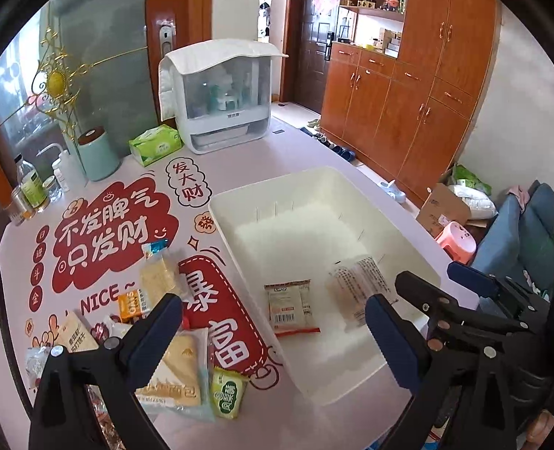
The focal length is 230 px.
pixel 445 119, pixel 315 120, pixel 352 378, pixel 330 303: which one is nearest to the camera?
pixel 352 378

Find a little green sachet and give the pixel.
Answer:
(228, 393)

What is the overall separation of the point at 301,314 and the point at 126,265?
0.298 m

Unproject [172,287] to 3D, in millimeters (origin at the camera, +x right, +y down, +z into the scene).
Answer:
(-131, 78, 253)

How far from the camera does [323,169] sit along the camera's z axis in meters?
0.395

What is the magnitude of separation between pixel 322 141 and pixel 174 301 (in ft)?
6.851

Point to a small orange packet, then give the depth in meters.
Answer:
(133, 309), 0.256 meters

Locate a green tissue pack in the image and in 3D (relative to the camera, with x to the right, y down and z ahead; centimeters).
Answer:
(155, 145), at (-31.2, -20.8, 49.9)

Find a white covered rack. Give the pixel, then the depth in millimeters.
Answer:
[221, 101], 480 millimeters

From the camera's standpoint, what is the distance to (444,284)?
33.8 cm

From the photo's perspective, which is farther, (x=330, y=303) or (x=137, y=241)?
(x=137, y=241)

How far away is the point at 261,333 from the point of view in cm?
27.6

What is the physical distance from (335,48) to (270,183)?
6.435 feet

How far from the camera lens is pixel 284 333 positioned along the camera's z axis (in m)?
0.268

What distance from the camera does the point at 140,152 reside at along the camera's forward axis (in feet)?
1.556

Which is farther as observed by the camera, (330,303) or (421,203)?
(421,203)

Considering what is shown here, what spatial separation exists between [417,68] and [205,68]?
59.70 inches

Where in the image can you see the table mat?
[100, 219]

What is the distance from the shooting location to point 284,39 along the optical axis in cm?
220.8

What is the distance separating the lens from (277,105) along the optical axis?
2.785 m

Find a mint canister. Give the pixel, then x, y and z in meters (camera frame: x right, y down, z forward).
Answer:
(96, 154), at (-0.460, -0.186, 0.422)

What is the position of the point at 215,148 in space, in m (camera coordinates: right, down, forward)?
(-0.162, -0.204, 0.559)

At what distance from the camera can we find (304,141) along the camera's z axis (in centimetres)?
62.8
